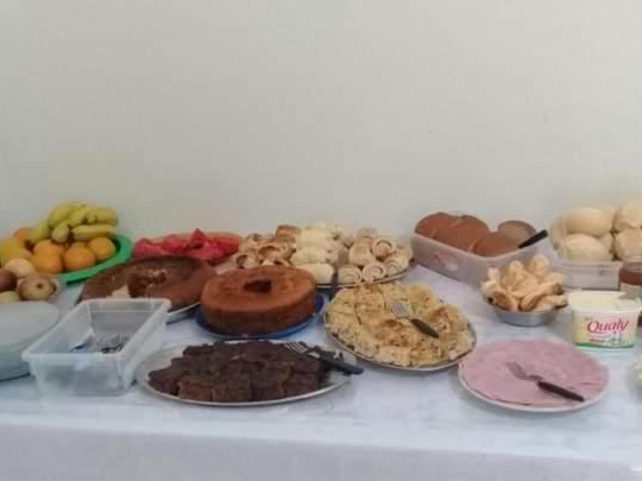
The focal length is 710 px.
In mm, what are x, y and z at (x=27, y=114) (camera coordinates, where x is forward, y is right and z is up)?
(1536, -615, 265)

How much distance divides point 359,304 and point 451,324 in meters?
0.15

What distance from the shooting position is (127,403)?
0.95 meters

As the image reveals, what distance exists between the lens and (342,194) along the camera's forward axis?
57.3 inches

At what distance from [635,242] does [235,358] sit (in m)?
0.67

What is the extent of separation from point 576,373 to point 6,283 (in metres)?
0.96

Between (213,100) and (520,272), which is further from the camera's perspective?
(213,100)

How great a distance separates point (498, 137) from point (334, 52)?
14.0 inches

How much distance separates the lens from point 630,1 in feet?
4.03

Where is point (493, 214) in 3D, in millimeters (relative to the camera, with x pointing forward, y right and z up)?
(1405, 345, 52)

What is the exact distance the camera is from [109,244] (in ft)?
4.75

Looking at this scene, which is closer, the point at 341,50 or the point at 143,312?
the point at 143,312

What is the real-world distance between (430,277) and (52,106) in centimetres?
86

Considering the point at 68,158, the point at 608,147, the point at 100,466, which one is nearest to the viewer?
the point at 100,466

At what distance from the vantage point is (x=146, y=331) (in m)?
1.04

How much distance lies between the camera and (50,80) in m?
1.50

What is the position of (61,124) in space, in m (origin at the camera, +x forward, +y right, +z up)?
(1.53, -0.54, 0.24)

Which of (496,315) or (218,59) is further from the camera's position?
(218,59)

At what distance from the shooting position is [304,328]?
113cm

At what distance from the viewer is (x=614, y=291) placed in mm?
1093

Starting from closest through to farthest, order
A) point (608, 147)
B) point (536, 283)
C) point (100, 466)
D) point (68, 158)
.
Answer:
point (100, 466)
point (536, 283)
point (608, 147)
point (68, 158)

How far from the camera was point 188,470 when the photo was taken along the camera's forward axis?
0.89 metres

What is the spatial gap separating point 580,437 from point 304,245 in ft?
2.04
